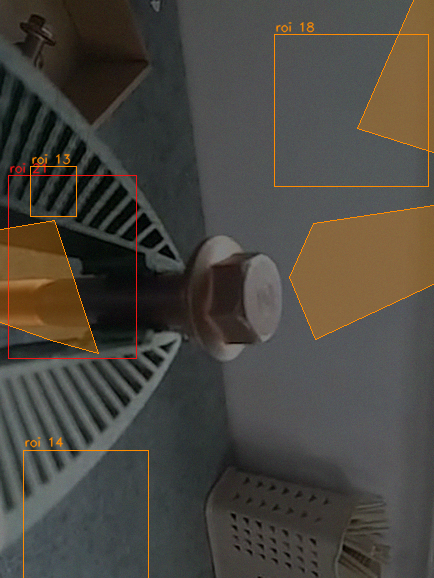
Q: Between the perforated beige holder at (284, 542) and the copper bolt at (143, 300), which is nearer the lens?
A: The copper bolt
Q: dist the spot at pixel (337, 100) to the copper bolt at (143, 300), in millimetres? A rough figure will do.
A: Around 420 mm
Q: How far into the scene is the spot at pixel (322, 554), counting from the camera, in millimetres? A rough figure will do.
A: Around 661 mm
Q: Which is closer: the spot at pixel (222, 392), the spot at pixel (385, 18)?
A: The spot at pixel (385, 18)
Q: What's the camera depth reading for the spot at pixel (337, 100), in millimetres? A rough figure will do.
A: Around 498 mm
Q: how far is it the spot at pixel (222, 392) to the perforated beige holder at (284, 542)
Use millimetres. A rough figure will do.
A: Around 175 mm
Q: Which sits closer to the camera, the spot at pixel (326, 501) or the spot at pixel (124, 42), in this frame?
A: The spot at pixel (124, 42)
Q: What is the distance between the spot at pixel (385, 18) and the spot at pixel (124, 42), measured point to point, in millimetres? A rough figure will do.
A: Around 188 mm
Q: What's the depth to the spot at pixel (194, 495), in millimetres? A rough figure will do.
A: Around 689 mm
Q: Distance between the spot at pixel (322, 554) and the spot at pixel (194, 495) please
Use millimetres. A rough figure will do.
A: Around 149 mm
